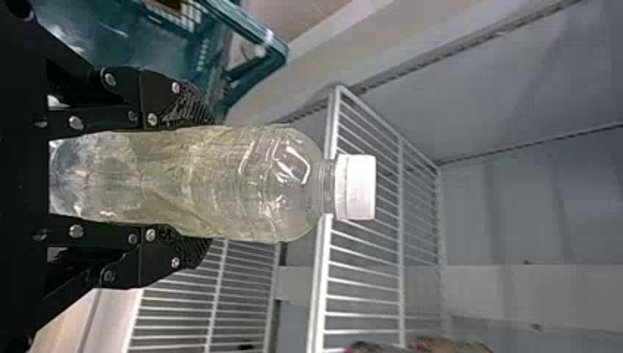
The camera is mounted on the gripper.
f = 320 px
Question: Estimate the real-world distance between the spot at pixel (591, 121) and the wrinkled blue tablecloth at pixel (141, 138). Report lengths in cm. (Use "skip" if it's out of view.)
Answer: skip

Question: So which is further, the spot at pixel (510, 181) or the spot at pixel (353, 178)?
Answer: That's the spot at pixel (510, 181).

